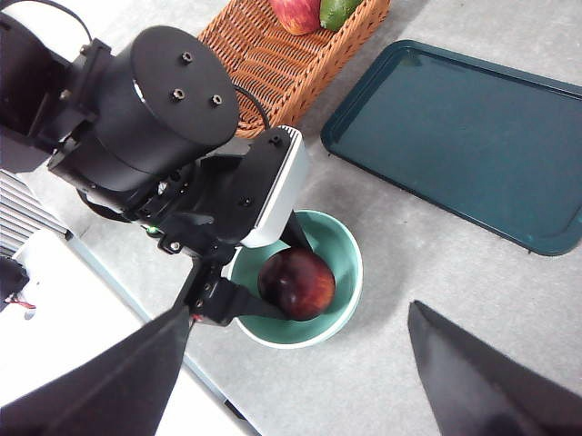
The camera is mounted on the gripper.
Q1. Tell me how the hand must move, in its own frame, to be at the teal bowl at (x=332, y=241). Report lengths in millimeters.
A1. Go 28 millimeters to the right, 68 millimeters down and 202 millimeters forward.

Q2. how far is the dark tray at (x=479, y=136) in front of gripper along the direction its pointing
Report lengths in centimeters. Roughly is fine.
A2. 29 centimeters or so.

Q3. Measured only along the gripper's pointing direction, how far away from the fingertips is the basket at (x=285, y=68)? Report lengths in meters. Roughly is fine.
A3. About 0.44 meters, forward only.

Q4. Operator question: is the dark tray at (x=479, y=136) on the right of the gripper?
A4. Yes.

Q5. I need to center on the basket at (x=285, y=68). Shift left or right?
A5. For the basket at (x=285, y=68), it's left.

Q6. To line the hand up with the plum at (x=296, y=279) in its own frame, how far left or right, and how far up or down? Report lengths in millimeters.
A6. In gripper coordinates, pointing the fingers straight at the plum at (x=296, y=279) calls for a shift of 2 millimeters to the left and 78 millimeters down.

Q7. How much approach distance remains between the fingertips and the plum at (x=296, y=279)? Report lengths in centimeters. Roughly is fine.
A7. Something like 16 centimeters.

